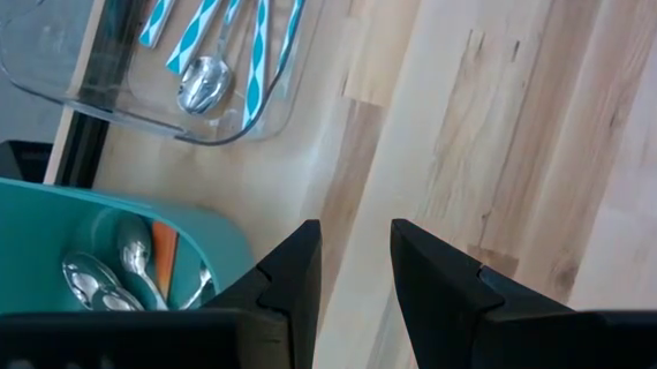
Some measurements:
(1) Annotating this image, I draw a line starting at the gripper and ending at the spoon at (135,241). Does it head right or left?
A. left B. right
Solution: A
(2) Should a person facing the camera turn right to look at the teal bin at (30,221)?
A. no B. yes
Solution: B
